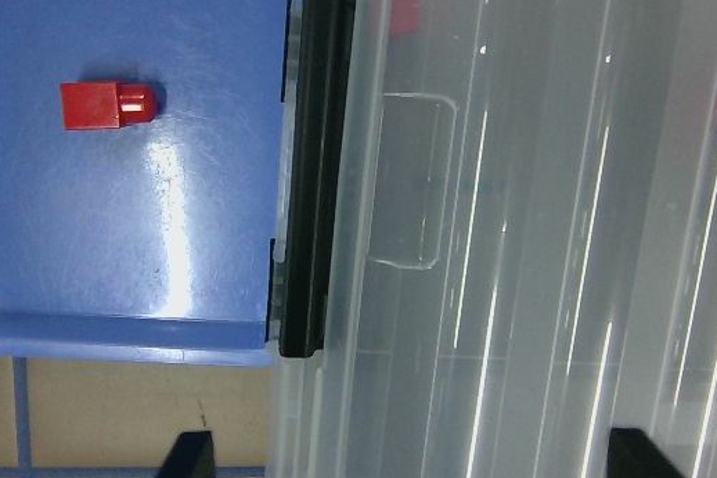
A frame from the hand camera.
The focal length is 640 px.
Q1. Can you tell how far the blue tray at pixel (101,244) is from the camera, in centimetres? A rough figure will do.
A1. 47

Q2. Sideways, where's the blue tray compared to the fingertips, in centimetres? A rough figure will do. Use signs: + is right.
A2. -21

